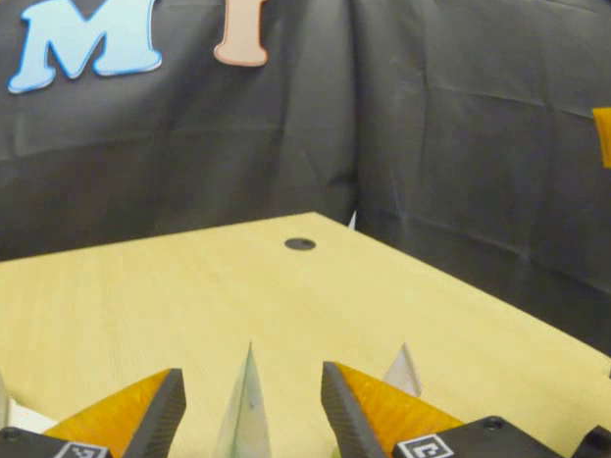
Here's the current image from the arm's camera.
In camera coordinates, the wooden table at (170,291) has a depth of 0.42 metres.
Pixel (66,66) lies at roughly 0.50 metres from the camera.
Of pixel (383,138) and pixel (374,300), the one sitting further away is pixel (383,138).
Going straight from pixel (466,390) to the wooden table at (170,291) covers 0.42 metres.
